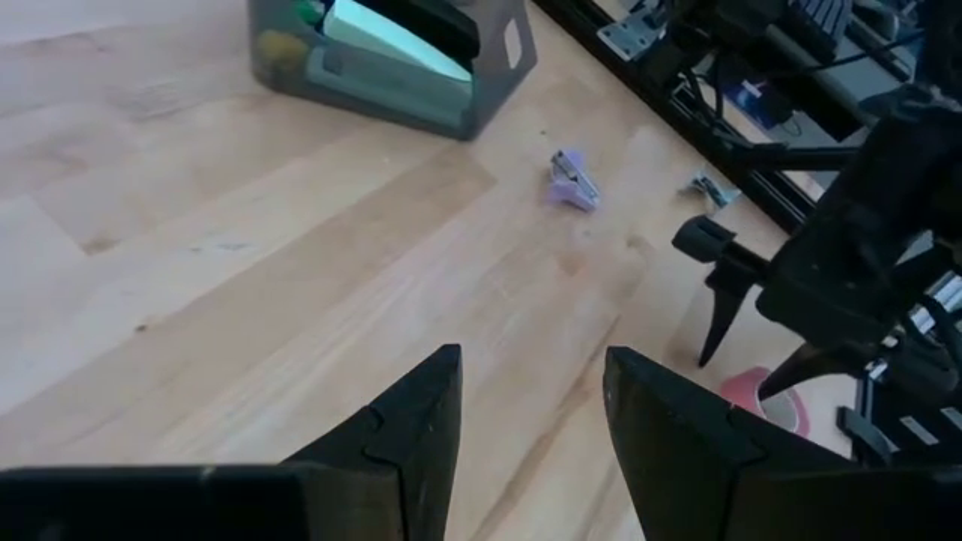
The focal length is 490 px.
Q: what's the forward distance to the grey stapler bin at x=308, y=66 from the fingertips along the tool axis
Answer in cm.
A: Still 26.4 centimeters.
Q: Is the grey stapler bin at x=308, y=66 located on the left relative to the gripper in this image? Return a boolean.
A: true
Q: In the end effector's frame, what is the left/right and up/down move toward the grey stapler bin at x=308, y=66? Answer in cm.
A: You'd move 13.2 centimeters left and 7.7 centimeters up.
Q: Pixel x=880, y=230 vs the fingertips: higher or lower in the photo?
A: In the photo, pixel x=880, y=230 appears higher than the fingertips.
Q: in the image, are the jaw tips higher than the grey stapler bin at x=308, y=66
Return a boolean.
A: False.
